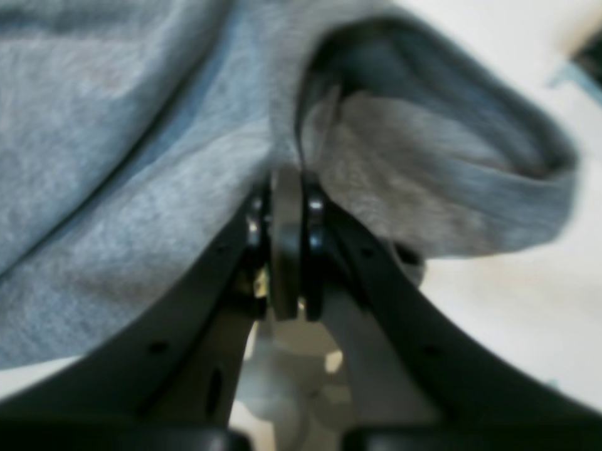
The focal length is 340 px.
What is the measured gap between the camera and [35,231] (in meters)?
0.123

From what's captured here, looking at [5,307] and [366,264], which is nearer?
[366,264]

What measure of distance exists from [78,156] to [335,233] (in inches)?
3.71

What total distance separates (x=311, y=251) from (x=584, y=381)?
0.429 ft

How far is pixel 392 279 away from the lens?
0.247 feet

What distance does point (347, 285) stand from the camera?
0.080 m

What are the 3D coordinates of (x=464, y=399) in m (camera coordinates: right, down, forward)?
(0.023, 0.025, 0.049)

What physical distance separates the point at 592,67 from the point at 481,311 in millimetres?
103

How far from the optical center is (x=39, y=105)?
11.8 centimetres

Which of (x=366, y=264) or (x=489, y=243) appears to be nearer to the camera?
(x=366, y=264)

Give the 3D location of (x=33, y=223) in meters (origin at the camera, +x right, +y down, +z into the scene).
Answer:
(-0.097, -0.001, 0.122)

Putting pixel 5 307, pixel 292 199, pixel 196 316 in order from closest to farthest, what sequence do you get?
1. pixel 196 316
2. pixel 292 199
3. pixel 5 307

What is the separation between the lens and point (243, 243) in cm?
8.6

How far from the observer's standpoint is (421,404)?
5.1 centimetres

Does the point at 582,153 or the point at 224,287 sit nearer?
the point at 224,287

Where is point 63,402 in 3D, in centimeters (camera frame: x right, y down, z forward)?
(-3.2, 2.4, 4.6)

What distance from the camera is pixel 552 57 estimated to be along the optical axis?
13.6 centimetres

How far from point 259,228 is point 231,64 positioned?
0.069 metres

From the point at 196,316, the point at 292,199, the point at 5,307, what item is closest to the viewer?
the point at 196,316

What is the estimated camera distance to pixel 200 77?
0.411 feet

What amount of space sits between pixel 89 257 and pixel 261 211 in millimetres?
72

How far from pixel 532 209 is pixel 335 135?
7.3 centimetres

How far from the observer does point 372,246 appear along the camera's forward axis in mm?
86
